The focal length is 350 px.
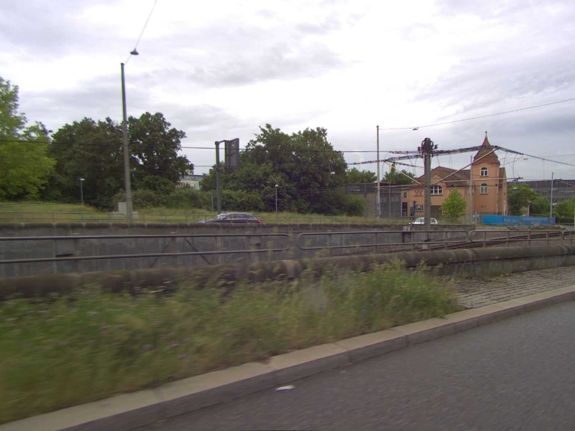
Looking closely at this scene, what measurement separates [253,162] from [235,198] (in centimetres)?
815

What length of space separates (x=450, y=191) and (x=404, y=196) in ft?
60.8

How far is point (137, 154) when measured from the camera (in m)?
45.5

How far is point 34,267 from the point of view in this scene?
1466cm

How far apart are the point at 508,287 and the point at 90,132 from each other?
50.8 m

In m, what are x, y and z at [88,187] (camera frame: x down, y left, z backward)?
(-3.67, 27.14, -48.05)

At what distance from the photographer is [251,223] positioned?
21.3m

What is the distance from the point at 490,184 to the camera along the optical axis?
263ft

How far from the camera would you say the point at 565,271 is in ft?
29.8

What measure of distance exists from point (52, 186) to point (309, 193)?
34263 mm

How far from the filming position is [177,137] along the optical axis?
153 ft

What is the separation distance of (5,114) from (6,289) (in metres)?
15.2

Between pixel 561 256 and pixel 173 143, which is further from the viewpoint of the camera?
pixel 173 143

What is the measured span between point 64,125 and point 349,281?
5737 centimetres

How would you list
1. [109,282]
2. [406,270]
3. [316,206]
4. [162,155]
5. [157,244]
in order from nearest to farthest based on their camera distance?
[406,270]
[109,282]
[157,244]
[162,155]
[316,206]

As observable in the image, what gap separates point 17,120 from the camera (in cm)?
2553

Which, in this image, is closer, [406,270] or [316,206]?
[406,270]

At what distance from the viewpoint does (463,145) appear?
19484mm

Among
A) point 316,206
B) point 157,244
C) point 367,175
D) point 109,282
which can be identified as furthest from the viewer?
point 367,175

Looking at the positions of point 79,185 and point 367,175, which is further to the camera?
point 367,175

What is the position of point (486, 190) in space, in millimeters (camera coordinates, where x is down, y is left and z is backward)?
(-5469, -44944, -80424)

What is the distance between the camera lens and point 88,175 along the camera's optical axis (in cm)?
4445

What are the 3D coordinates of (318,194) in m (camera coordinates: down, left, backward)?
(-3.34, -5.10, -57.91)
